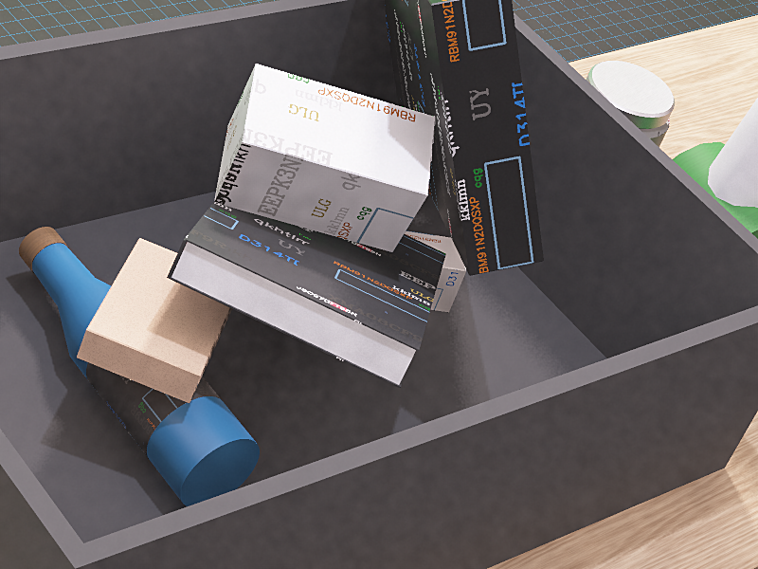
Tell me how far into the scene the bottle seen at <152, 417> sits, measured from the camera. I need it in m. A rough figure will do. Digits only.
1.3
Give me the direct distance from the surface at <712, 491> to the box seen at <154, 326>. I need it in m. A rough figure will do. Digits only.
0.4
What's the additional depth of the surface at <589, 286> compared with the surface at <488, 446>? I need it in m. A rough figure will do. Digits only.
0.3
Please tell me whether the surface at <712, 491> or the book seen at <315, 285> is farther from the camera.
surface at <712, 491>
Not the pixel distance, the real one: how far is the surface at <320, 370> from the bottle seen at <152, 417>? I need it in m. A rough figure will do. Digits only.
0.2
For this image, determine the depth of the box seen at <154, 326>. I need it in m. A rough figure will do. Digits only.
1.3
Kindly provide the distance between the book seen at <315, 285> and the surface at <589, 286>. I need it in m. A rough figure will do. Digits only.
0.3
